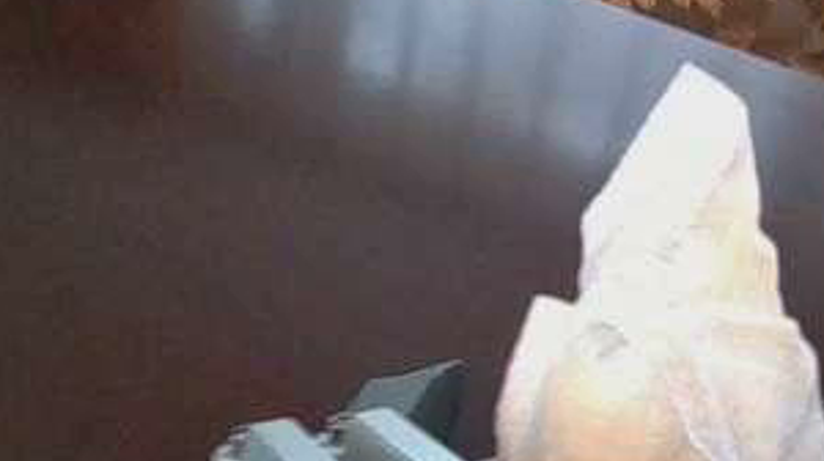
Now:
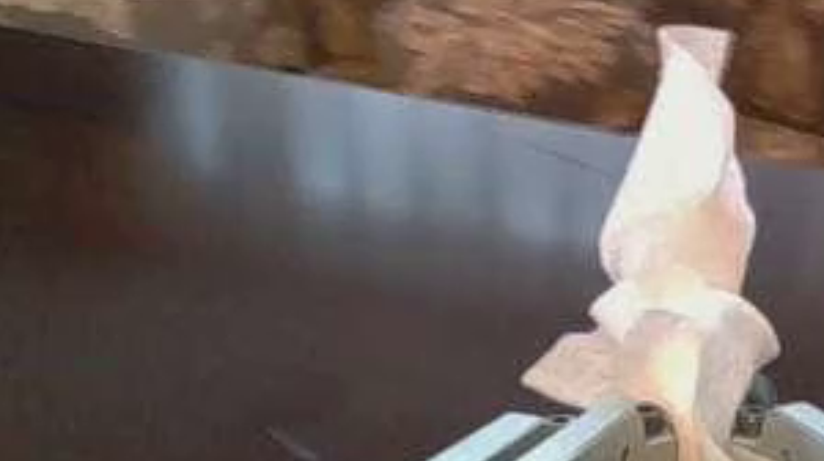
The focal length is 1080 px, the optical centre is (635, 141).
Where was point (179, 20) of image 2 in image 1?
out of view
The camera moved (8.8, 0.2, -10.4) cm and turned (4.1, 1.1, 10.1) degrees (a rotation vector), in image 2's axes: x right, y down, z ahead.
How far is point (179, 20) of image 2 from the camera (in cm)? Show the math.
Same point in image 1: out of view, so can't triangulate
Depth ≈ 134.8 cm
